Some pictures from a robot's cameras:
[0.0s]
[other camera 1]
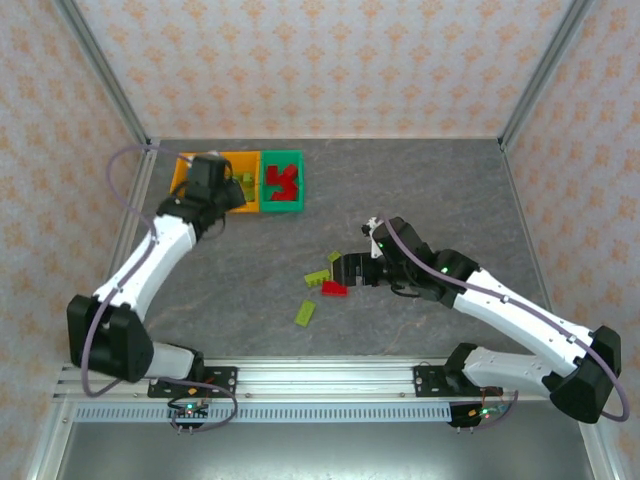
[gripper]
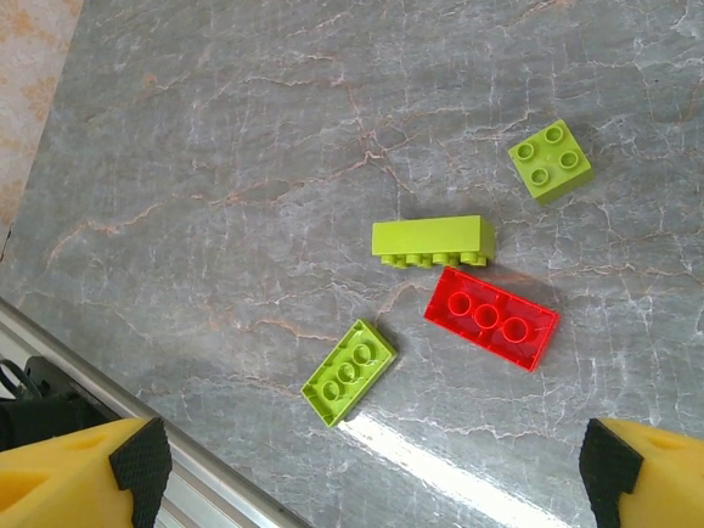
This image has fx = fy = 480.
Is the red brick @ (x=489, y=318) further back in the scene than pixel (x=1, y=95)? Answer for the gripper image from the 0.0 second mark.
No
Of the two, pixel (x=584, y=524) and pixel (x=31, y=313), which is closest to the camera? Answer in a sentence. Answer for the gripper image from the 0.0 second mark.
Of pixel (x=584, y=524) and pixel (x=31, y=313), the shallower in depth is pixel (x=584, y=524).
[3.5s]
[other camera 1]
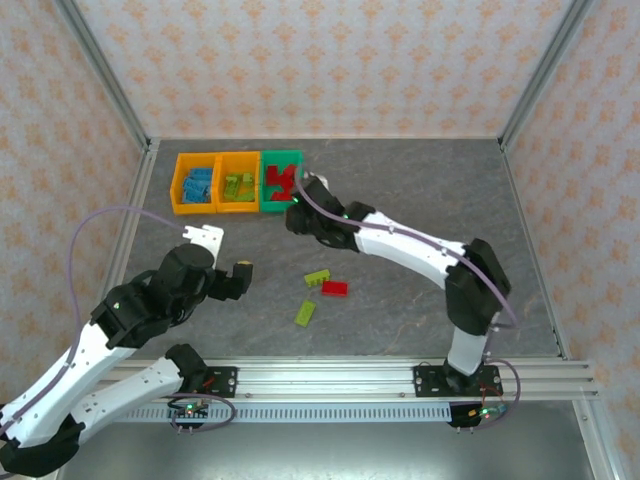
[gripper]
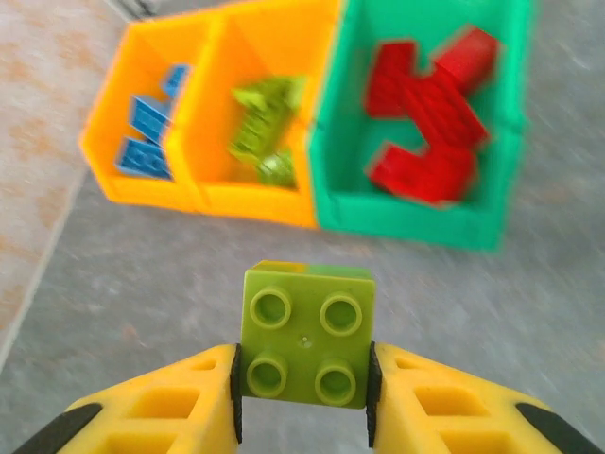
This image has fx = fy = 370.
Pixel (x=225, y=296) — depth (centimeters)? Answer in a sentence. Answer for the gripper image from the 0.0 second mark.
Pixel (x=225, y=296) is at a depth of 37.4cm.
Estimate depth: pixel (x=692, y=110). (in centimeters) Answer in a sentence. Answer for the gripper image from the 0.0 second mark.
The depth of pixel (x=692, y=110) is 22.7cm.
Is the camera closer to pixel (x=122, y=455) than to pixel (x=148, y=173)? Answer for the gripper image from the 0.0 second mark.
Yes
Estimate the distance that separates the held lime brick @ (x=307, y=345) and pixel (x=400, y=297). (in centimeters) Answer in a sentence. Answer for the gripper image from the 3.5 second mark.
The real-world distance between the held lime brick @ (x=307, y=345) and pixel (x=400, y=297) is approximately 19.0cm.
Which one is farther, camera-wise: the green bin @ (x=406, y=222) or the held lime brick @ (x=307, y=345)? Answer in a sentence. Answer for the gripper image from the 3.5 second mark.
Of the green bin @ (x=406, y=222) and the held lime brick @ (x=307, y=345), the more remote from the camera is the green bin.
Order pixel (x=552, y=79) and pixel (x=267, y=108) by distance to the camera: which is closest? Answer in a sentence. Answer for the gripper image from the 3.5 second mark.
Looking at pixel (x=552, y=79) and pixel (x=267, y=108), what sits nearer the lens is pixel (x=552, y=79).
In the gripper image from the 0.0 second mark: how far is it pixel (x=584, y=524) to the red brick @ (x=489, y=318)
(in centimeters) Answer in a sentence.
Pixel (x=584, y=524) and the red brick @ (x=489, y=318) are 11.0cm apart.
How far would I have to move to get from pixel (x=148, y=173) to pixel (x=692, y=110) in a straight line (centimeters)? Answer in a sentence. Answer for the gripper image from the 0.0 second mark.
Pixel (x=148, y=173) and pixel (x=692, y=110) sit about 41.9cm from each other.
